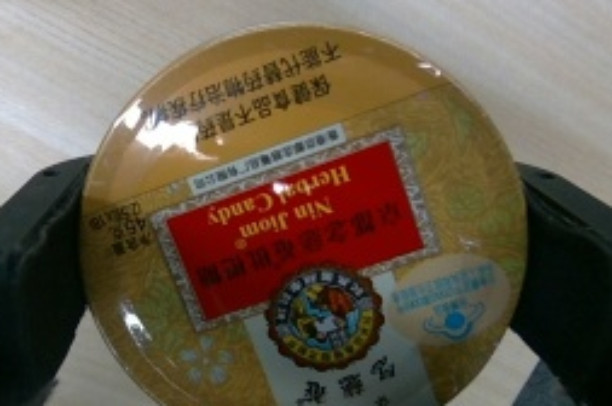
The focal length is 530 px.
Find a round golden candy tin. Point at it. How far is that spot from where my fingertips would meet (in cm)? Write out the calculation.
Where the fingertips would meet: at (285, 187), depth ≈ 11.2 cm
Round golden candy tin: at (303, 233), depth ≈ 7.5 cm
Ahead = object depth − fingertip depth = 7.5 − 11.2 = -3.7 cm
Right of the fingertips ≈ 0.0 cm
Down from the fingertips ≈ 0.4 cm
Total distance = √(ahead² + right² + down²) = √((-3.7)² + 0.0² + 0.4²) = 3.7 cm
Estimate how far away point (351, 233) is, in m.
0.075
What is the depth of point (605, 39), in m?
0.164
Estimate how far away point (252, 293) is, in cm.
7.7
